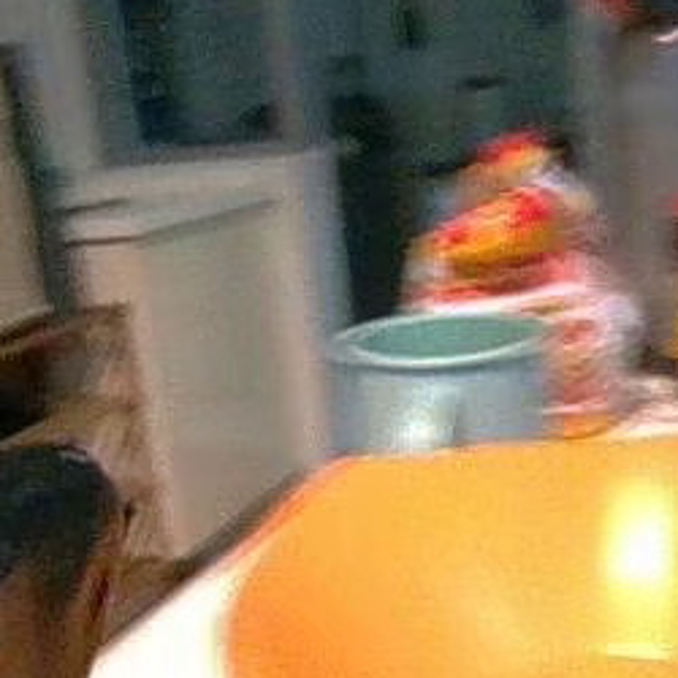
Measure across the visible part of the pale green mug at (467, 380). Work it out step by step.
True size ≈ 7.8 cm
Endpoints: (339, 387), (545, 376)
Apparent size = √((545 − 339)² + (387 − 376)²) = 206 px
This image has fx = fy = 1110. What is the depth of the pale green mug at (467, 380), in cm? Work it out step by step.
Distance from the camera = focal length × true size / apparent size = 1110 × 7.8 / 206 = 42.0 cm
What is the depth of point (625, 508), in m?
0.318
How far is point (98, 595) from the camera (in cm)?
9.5
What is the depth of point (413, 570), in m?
0.306
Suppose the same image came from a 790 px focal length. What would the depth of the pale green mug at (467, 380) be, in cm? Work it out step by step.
Distance from the camera = focal length × true size / apparent size = 790 × 7.8 / 206 = 29.9 cm
